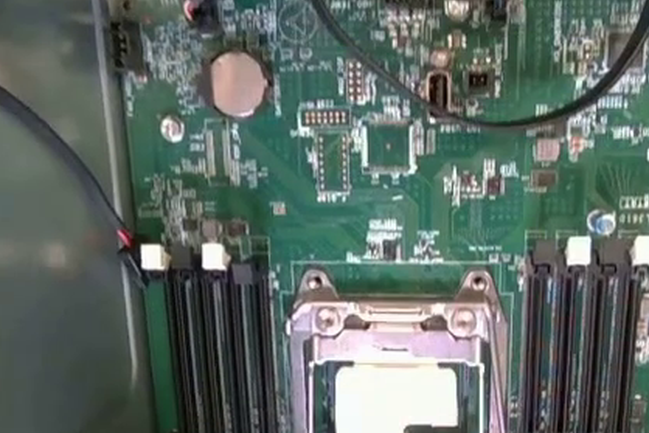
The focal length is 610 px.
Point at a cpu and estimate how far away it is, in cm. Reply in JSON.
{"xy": [395, 407], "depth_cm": 21.3}
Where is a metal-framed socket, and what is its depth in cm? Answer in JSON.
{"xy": [306, 360], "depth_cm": 21.6}
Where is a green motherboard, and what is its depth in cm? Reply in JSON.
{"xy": [604, 157], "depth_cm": 19.5}
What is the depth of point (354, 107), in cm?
19.8
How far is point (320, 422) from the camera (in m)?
0.221
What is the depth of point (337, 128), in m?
0.200
